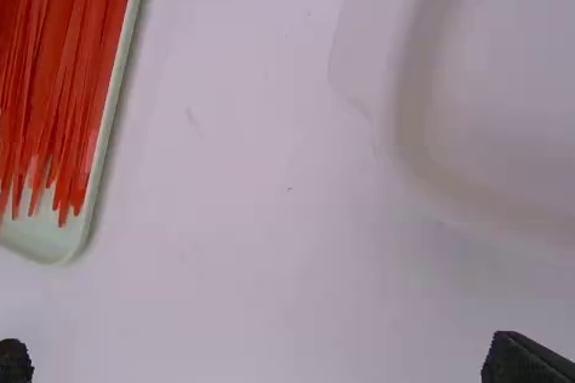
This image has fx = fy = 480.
Q1. Quick check: fingertips to the tray @ <50, 238>, along the approach axis, how far?
[A] 0.206m
[B] 0.421m
A1. A

Q2. So is the tray @ <50, 238> left of the fingers, or right of them?
[A] right
[B] left
A2. B

